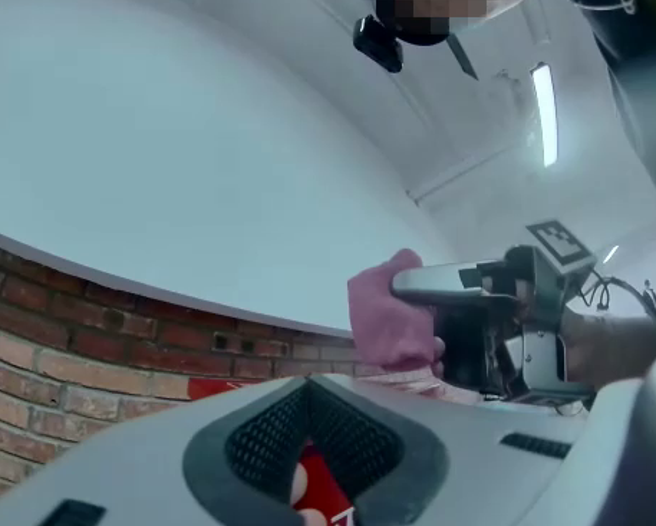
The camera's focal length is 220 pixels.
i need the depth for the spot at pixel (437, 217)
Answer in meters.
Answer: 2.509m
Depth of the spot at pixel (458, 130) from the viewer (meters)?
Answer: 1.750m
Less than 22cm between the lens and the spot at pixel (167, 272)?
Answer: no
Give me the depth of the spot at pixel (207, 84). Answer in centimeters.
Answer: 58.5cm
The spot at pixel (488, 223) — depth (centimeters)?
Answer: 249.9cm
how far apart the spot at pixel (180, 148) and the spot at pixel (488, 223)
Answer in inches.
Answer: 126.9in
